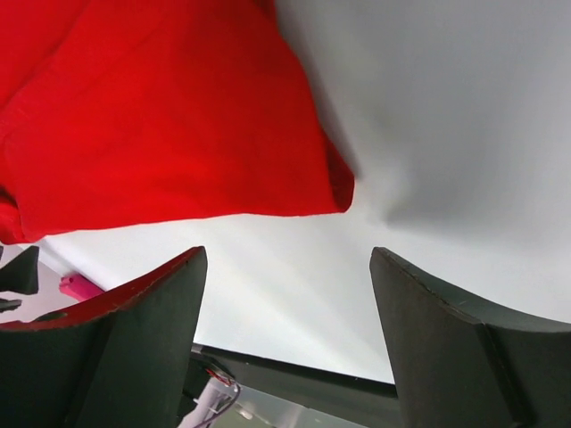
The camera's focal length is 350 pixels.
### What's the depth to the point at (x=34, y=180) in inches? A rough figure will do.
13 inches

### Looking at this photo, is the point at (x=483, y=18) or the point at (x=394, y=176) farther from where the picture was taken?
The point at (x=394, y=176)

### camera to the point at (x=165, y=397) distance pls
Answer in inches. A rough figure will do.
4 inches

### Estimate the distance from the camera to the point at (x=51, y=128). Answer in inches. A rough figure will do.
10 inches

### The point at (x=492, y=315) — depth in inches? A rough figure will do.
3 inches

